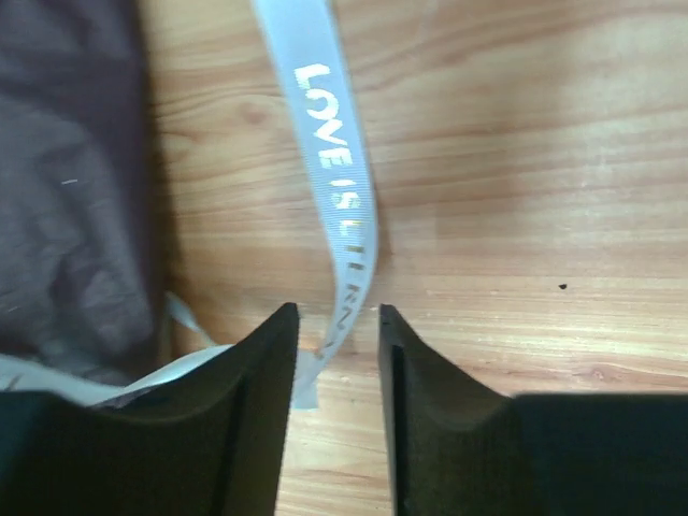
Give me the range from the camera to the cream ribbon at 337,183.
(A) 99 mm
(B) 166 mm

B

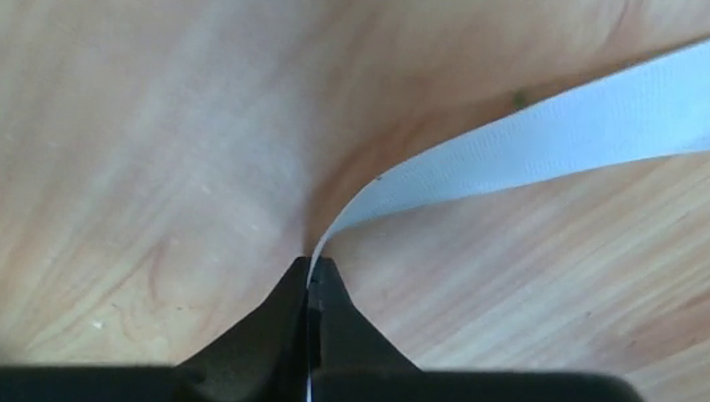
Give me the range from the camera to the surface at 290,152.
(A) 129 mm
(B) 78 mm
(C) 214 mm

A

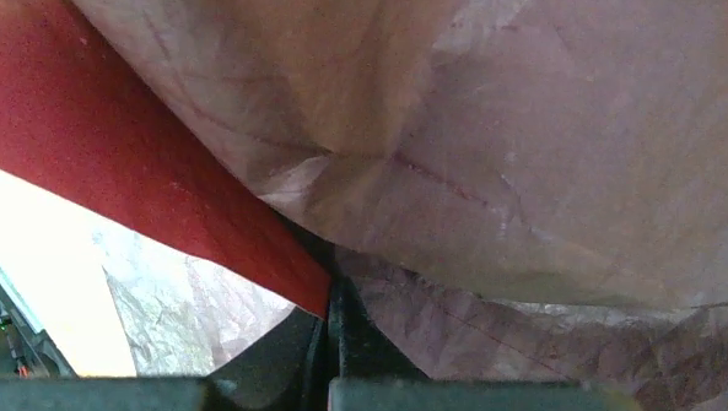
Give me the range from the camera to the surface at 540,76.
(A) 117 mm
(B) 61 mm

A

